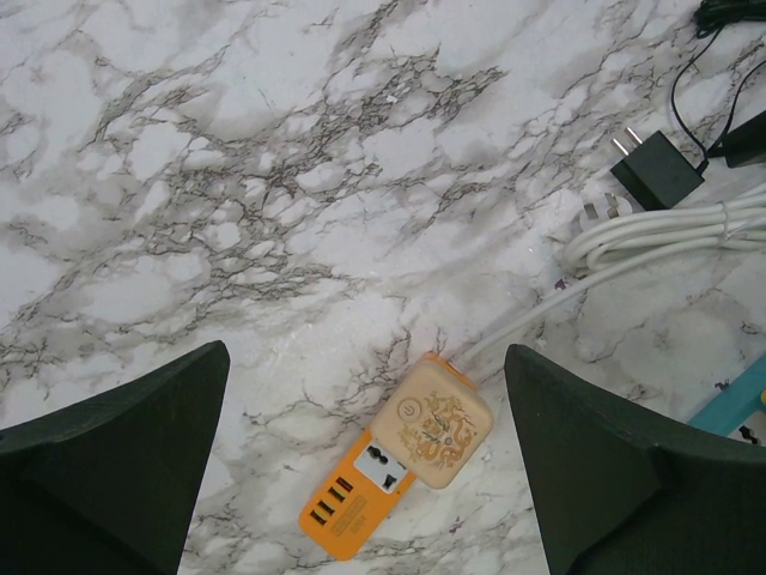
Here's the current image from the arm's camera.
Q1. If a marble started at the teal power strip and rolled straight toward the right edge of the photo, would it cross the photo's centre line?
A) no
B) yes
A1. A

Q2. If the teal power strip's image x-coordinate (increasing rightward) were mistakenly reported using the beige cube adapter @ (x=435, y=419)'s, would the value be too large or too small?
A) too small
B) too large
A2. A

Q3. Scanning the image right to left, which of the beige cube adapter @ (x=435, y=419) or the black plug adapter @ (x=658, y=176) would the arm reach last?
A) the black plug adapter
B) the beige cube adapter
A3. B

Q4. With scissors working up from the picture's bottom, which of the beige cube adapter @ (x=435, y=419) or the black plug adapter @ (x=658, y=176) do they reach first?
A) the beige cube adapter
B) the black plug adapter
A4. A

